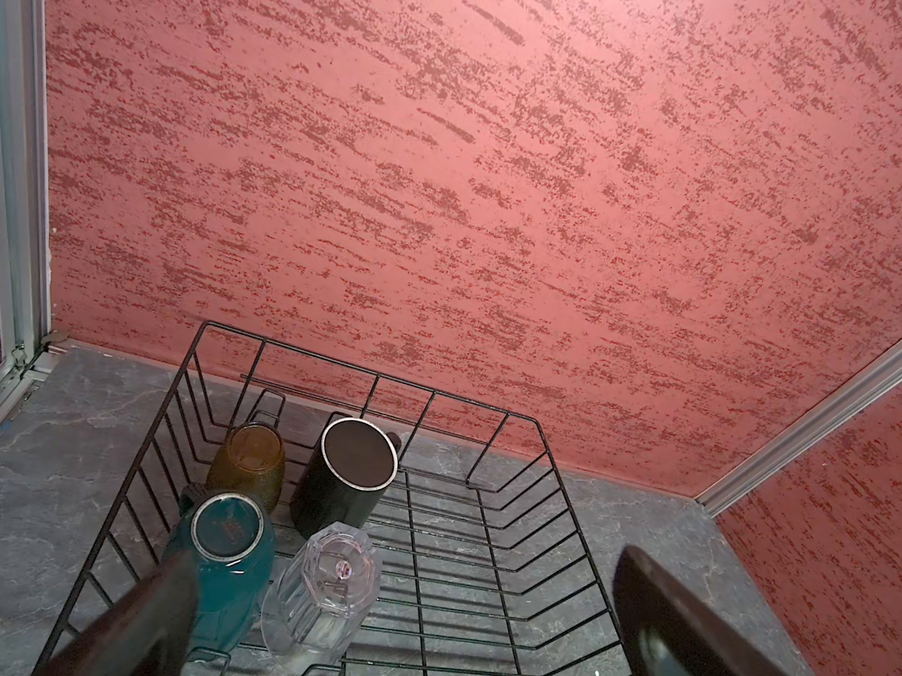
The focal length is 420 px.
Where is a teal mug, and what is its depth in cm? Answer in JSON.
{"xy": [228, 564], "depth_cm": 27.5}
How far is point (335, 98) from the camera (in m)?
0.40
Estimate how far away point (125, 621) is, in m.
0.07
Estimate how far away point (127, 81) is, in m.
0.38
